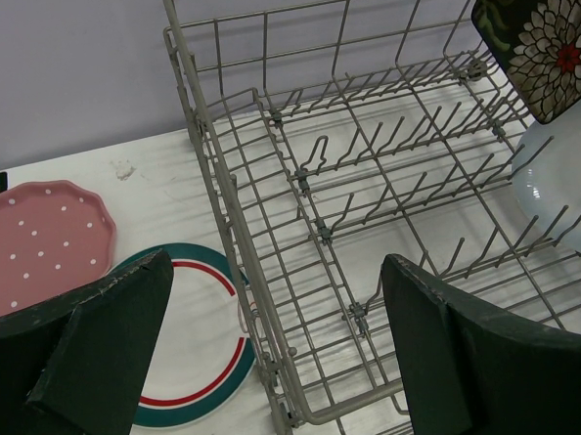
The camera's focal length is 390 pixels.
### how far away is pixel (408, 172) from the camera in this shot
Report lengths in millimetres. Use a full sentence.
Pixel (408, 172) lies at roughly 546 millimetres from the camera.

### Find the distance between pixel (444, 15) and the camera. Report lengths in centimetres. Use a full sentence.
In camera coordinates, pixel (444, 15) has a depth of 55.6 centimetres.

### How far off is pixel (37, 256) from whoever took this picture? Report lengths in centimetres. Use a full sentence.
Pixel (37, 256) has a depth from the camera of 45.8 centimetres.

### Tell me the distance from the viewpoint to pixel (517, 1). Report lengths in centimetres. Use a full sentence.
The z-distance from the camera to pixel (517, 1) is 42.4 centimetres.

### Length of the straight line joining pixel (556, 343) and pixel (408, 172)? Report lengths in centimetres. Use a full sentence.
The vector from pixel (556, 343) to pixel (408, 172) has a length of 51.0 centimetres.

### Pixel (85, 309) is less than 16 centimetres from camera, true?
Yep

